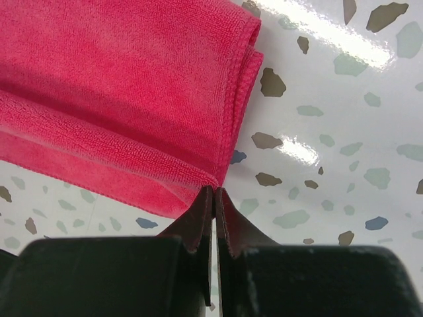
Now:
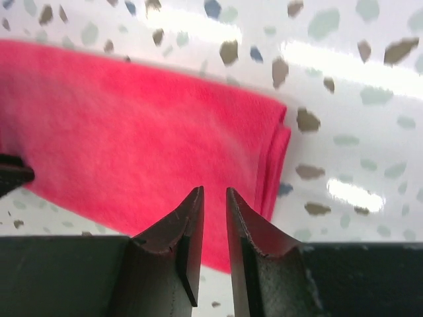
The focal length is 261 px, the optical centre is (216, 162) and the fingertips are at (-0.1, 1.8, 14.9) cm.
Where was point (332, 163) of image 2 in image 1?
[291, 134]
